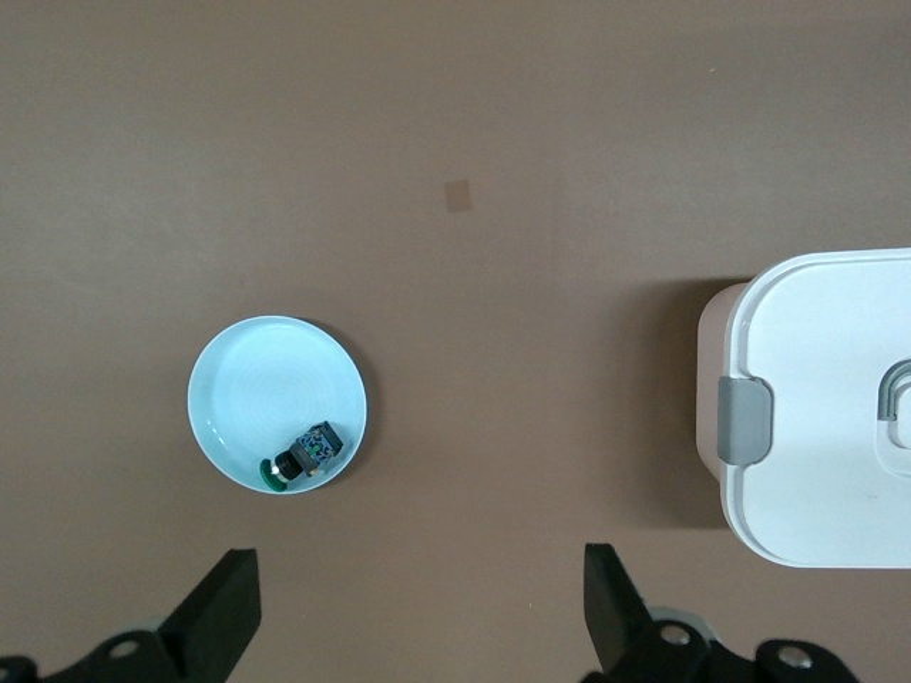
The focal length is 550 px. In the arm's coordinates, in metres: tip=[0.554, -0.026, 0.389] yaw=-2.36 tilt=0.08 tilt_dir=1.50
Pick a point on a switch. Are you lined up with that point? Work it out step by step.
Switch: at (303, 453)
Spot straight below the gripper: (472, 354)
Gap right in the picture ≈ -0.167 m
Gap up in the picture ≈ -0.092 m
Picture right, in the arm's axes = (cos(yaw), sin(yaw)) = (cos(-2.36), sin(-2.36)) = (-0.710, -0.704)
Picture up, in the arm's axes = (-sin(yaw), cos(yaw)) = (0.704, -0.710)
Move = gap right × picture right + gap up × picture up = -0.167 × (-0.710, -0.704) + (-0.092) × (0.704, -0.710) = (0.054, 0.183) m
New position = tip + move = (0.554, -0.026) + (0.054, 0.183) = (0.608, 0.157) m
Distance to move = √(0.054² + 0.183²) = 0.191 m
Lined up (within 0.02 m)? 0.191 ≥ 0.02, so no
